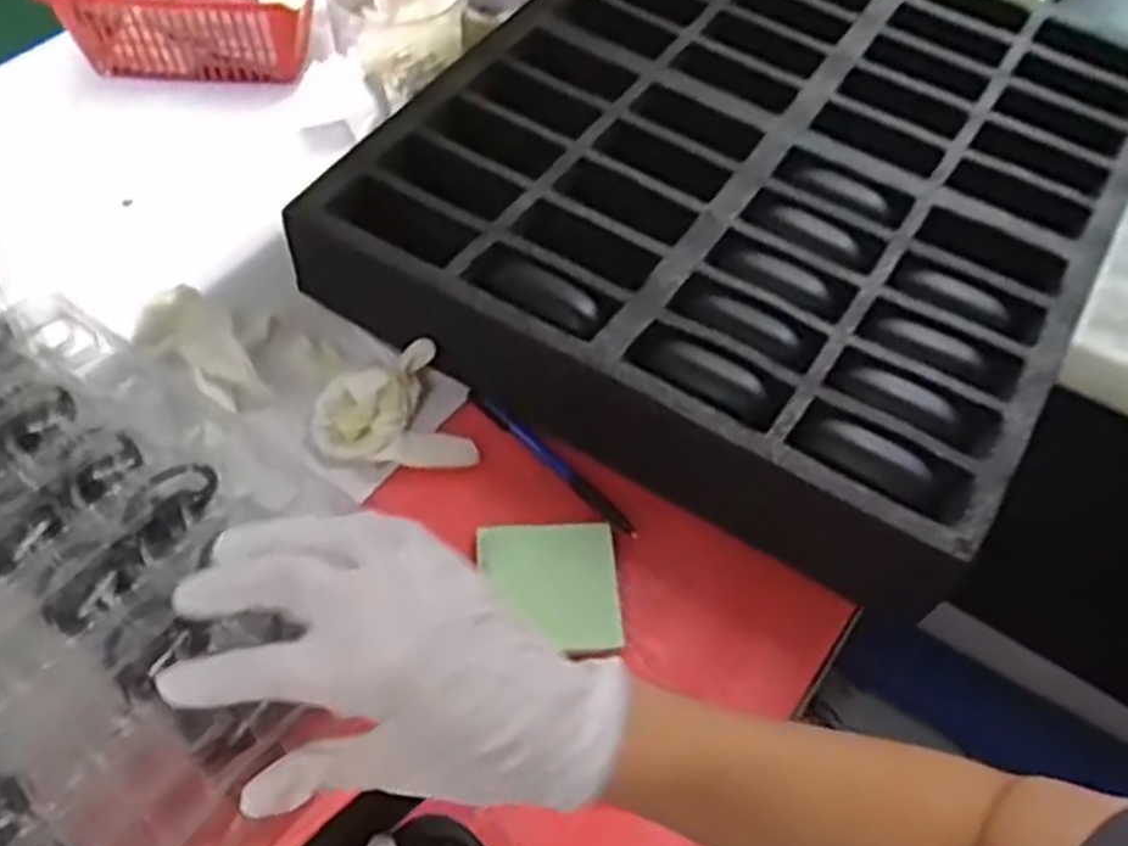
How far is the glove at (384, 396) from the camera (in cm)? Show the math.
Opposite edges: (313, 443), (475, 444)
Real size across the line of sight ≈ 9.7 cm
Size in the image = √((475 - 313)² + (444 - 443)²) = 162 px
Focal length ≈ 940 px
Depth = focal length × real size / size in the image = 940 × 9.7 / 162 = 56.3 cm
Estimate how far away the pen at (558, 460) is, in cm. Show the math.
Opposite edges: (477, 395), (632, 536)
Real size across the line of sight ≈ 12.4 cm
Size in the image = √((632 - 477)² + (536 - 395)²) = 210 px
Depth = focal length × real size / size in the image = 940 × 12.4 / 210 = 55.5 cm
